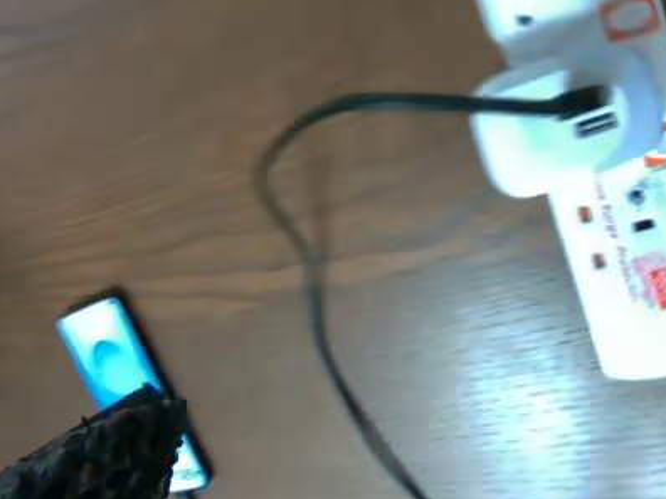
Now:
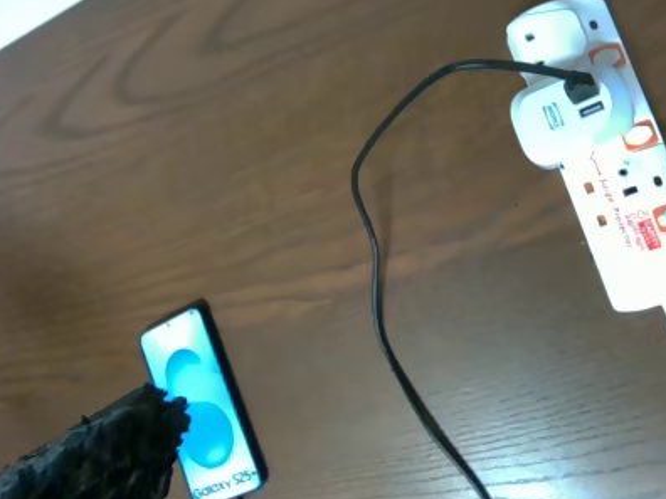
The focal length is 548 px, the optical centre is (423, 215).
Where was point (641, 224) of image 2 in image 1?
[654, 273]
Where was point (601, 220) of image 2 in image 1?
[598, 261]
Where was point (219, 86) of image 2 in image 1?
[96, 15]
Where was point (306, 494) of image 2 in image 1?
[256, 496]
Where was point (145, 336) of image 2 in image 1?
[63, 323]
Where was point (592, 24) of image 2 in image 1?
out of view
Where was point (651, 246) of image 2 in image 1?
[665, 303]
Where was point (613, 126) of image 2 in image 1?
[627, 149]
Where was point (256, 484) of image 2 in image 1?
[201, 483]
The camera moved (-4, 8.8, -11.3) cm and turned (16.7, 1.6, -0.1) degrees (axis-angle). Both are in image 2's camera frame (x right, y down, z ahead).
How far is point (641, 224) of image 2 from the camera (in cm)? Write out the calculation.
Same point in image 1: (654, 273)
Lens distortion: small
With the camera's turn undone = (654, 273) rotated by (-16.7, -1.6, 0.1) degrees = (653, 443)
Disparity in y = 443 - 224 = 219 px
Pixels from centre = 443 - 215 = 228 px
Depth = (focal length · move down - pixels from centre · move ahead) / disparity = (548 · 8.8 - 228 · (-11.3)) / 219 = (4822.4 - (-2576.4)) / 219 = 7398.8 / 219 = 33.8 cm
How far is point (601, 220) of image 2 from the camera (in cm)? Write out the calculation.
Same point in image 1: (598, 261)
Lens distortion: small
With the camera's turn undone = (598, 261) rotated by (-16.7, -1.6, 0.1) degrees = (593, 430)
Disparity in y = 430 - 220 = 210 px
Pixels from centre = 430 - 215 = 215 px
Depth = (focal length · move down - pixels from centre · move ahead) / disparity = (548 · 8.8 - 215 · (-11.3)) / 210 = (4822.4 - (-2429.5)) / 210 = 7251.9 / 210 = 34.5 cm
